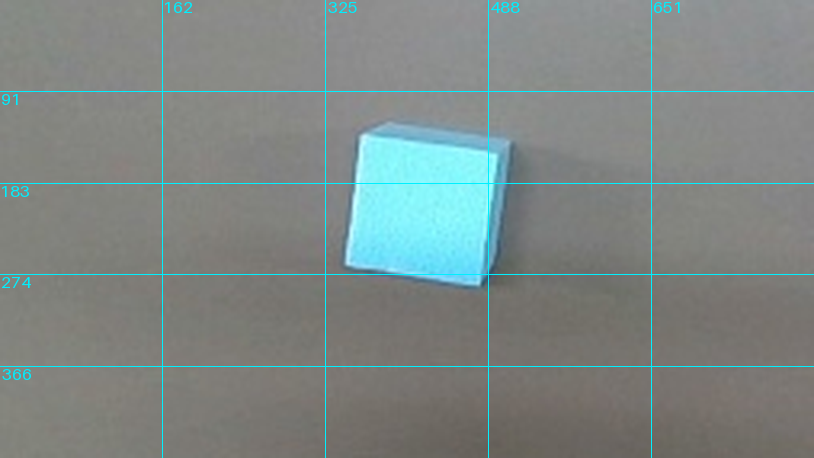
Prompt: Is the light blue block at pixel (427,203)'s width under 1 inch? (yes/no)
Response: no

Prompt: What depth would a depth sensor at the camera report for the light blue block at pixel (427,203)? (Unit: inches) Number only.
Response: 21.1

